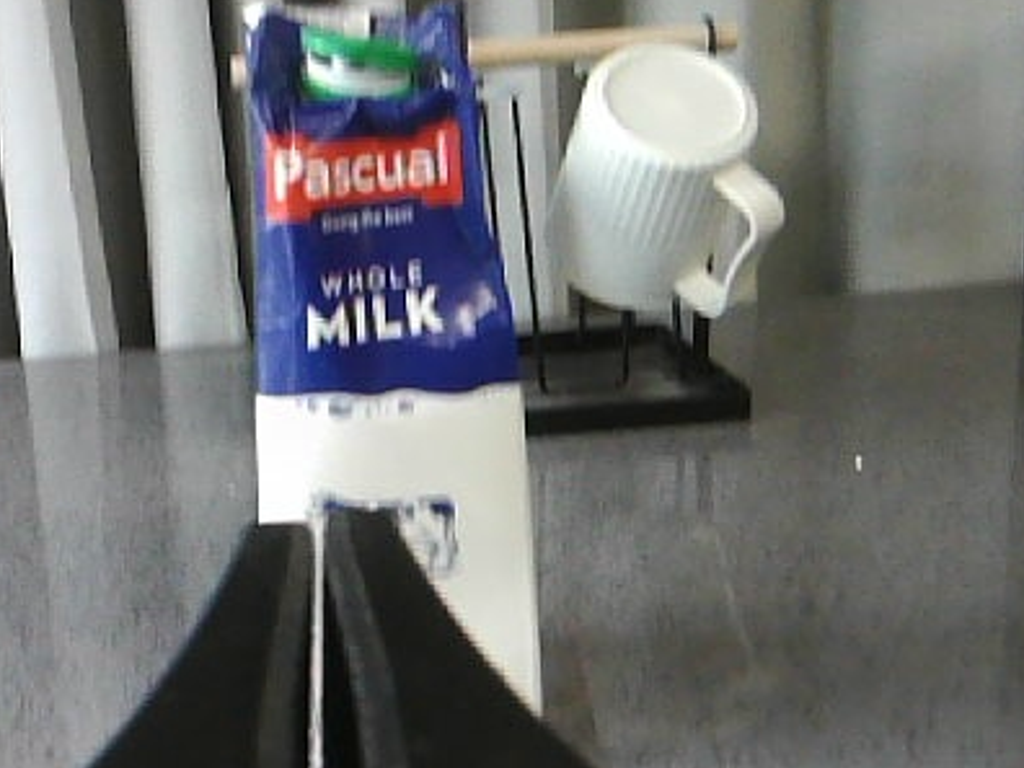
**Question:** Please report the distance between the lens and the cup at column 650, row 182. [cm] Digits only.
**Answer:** 54.9

